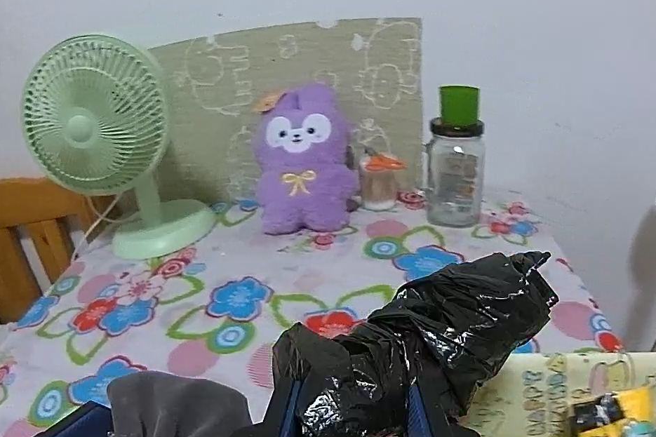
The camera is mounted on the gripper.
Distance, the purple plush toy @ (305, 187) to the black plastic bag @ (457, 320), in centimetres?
about 46 cm

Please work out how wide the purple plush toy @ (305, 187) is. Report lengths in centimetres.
about 12 cm

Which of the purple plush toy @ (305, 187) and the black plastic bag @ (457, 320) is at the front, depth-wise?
the black plastic bag

